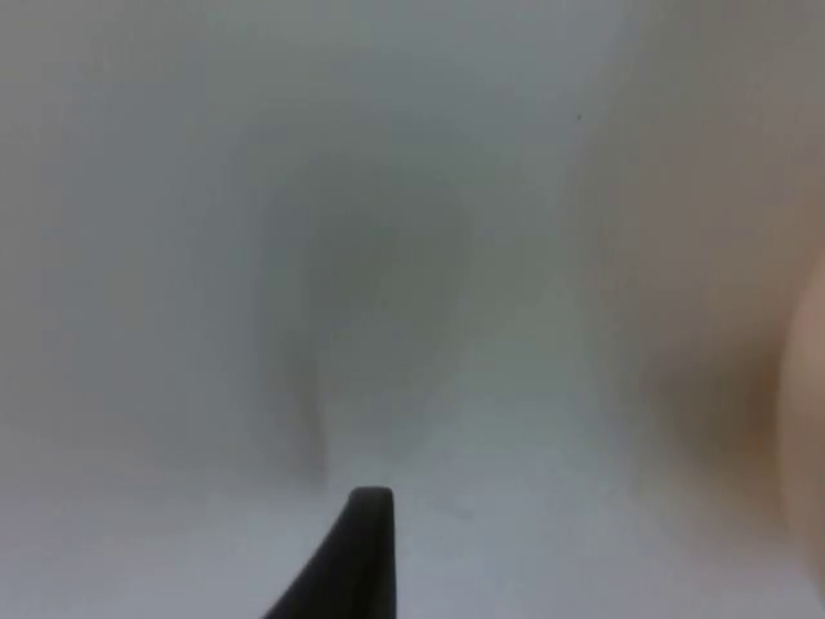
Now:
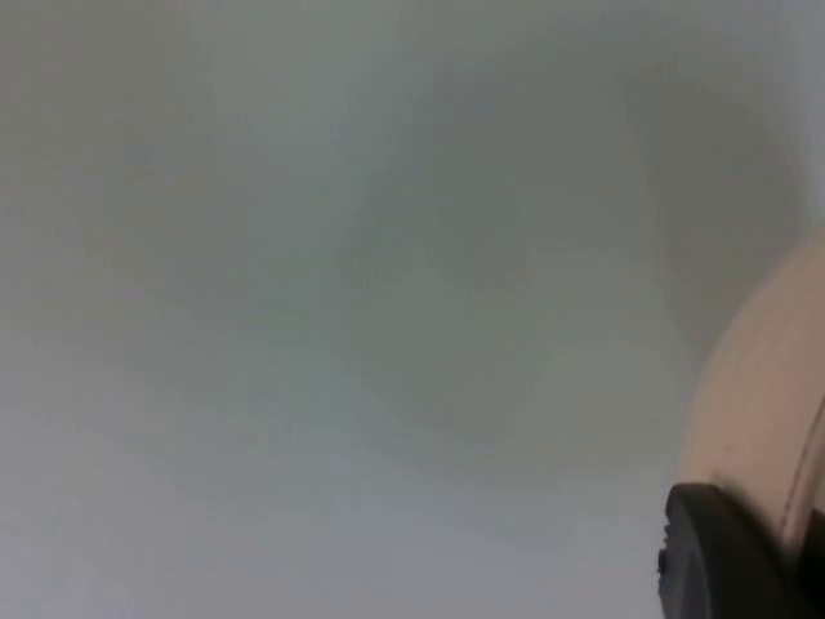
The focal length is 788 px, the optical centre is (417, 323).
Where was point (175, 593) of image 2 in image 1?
out of view
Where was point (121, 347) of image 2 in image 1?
out of view
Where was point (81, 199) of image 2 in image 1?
out of view
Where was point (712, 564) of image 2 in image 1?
on the gripper
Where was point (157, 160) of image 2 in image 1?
out of view
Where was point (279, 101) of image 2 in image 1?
out of view
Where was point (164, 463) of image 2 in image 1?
out of view
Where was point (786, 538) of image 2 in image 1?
on the gripper
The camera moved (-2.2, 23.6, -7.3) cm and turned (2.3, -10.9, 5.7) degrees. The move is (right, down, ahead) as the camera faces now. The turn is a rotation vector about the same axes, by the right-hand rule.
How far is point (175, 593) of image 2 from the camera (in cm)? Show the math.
Match in image 1: out of view, so can't triangulate
Estimated depth: about 23.0 cm
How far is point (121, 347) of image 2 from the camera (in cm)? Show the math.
Match in image 1: out of view, so can't triangulate
Estimated depth: about 22.0 cm
